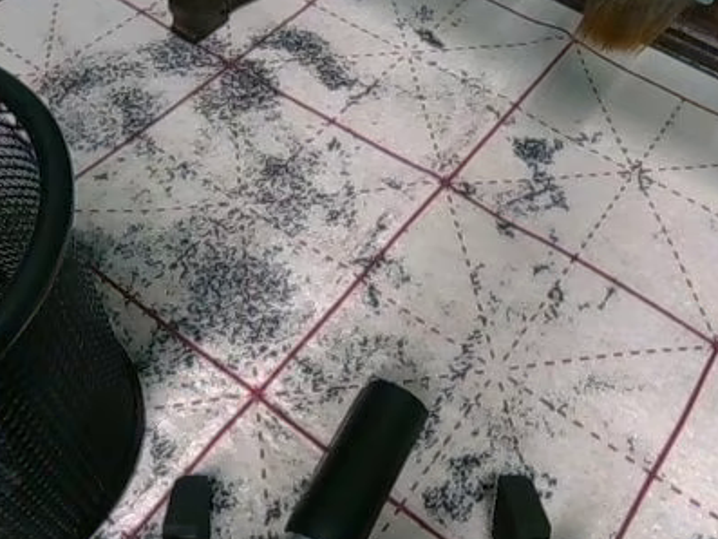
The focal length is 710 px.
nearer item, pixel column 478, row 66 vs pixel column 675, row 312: pixel column 675, row 312
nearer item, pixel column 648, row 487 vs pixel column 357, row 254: pixel column 648, row 487
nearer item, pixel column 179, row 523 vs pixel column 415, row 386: pixel column 179, row 523
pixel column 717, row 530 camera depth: 19.1 cm
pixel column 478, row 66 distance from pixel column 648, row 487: 16.9 cm
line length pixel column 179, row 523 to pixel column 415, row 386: 8.4 cm
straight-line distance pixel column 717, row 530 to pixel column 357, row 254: 12.6 cm
